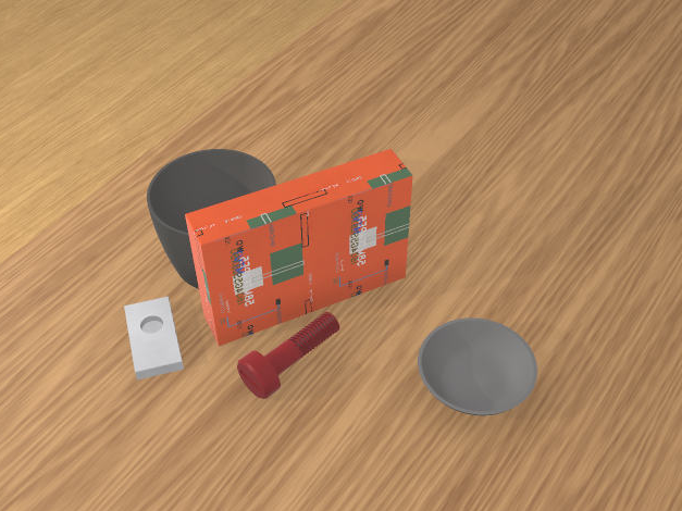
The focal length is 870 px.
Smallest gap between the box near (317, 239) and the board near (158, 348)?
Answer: 1.0 inches
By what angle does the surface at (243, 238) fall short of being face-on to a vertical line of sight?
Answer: 90°
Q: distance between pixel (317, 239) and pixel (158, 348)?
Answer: 6.4 inches
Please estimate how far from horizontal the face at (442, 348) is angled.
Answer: 44°
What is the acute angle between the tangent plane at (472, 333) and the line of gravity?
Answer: 39°
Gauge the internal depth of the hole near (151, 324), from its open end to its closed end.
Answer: 0.3 inches
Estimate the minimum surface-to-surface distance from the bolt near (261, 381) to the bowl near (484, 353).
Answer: 2.8 inches
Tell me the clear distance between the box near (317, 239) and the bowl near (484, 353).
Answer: 3.0 inches
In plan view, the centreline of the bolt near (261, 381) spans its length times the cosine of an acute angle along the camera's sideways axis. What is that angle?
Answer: 43°
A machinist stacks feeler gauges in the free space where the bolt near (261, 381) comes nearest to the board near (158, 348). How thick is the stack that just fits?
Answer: 1.9 inches
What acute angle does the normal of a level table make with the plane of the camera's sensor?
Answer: 47°
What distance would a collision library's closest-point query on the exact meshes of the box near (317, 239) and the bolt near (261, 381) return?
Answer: 0.8 inches
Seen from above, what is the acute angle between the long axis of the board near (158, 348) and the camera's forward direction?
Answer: 16°
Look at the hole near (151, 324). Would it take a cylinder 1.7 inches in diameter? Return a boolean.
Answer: False
